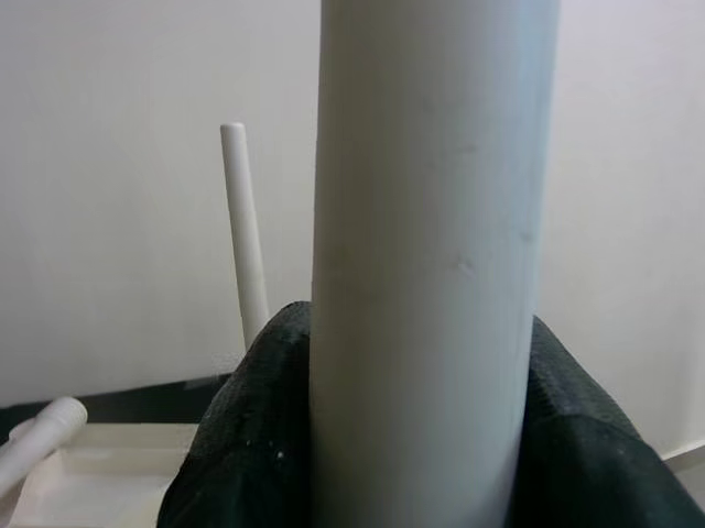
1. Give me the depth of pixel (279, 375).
~2.6 inches
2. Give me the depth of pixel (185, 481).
~2.4 inches
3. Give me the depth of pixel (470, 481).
~2.3 inches
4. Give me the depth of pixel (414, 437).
~2.2 inches
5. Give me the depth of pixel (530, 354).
~2.8 inches
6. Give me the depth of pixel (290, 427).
~2.5 inches
